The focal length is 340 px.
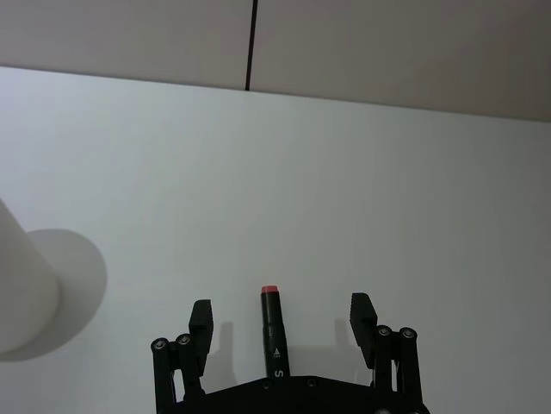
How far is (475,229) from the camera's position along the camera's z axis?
13.39 inches

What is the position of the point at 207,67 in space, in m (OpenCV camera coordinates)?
(-0.069, -0.149, 0.361)

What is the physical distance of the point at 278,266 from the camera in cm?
28.4

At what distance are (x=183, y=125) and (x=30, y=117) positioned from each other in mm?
144

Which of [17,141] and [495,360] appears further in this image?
[17,141]

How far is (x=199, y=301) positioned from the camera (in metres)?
0.165

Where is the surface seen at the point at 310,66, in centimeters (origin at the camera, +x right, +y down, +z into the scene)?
(4.0, -15.1, 36.4)

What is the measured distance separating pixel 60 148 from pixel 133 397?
0.745 ft

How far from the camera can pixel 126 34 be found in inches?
12.83

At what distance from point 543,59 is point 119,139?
452mm

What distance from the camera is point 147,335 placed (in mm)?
238

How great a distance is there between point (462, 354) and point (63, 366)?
295mm

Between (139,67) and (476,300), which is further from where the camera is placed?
(139,67)

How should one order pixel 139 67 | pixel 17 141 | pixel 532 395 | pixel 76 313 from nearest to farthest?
pixel 76 313, pixel 532 395, pixel 17 141, pixel 139 67

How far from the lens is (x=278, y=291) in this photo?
25.7cm

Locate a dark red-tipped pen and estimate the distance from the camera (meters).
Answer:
(274,332), 0.238 meters

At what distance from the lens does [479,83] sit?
1.272 feet

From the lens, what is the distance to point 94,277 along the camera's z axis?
0.829 ft
